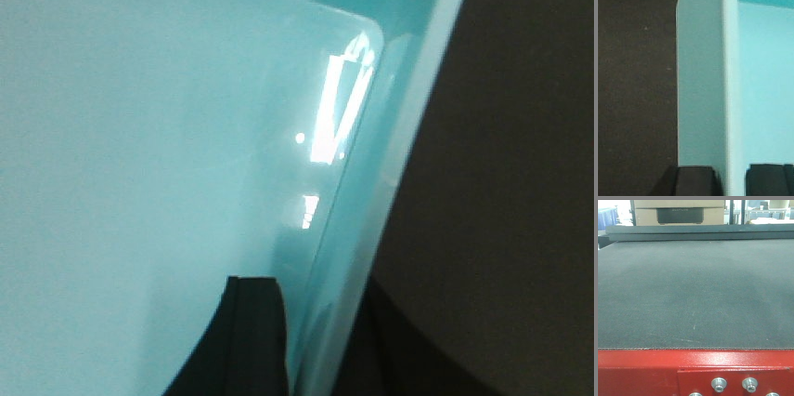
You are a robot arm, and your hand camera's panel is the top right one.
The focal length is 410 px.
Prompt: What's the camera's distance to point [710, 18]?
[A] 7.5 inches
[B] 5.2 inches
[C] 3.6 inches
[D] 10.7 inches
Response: [B] 5.2 inches

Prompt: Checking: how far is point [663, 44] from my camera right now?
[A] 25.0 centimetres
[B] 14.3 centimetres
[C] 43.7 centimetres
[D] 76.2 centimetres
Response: [D] 76.2 centimetres

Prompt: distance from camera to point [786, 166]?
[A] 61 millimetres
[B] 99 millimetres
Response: [B] 99 millimetres

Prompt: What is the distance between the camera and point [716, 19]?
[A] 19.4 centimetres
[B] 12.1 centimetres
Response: [B] 12.1 centimetres

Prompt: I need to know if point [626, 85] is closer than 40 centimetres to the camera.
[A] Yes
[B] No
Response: [B] No

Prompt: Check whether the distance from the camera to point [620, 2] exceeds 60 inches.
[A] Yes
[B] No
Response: [B] No

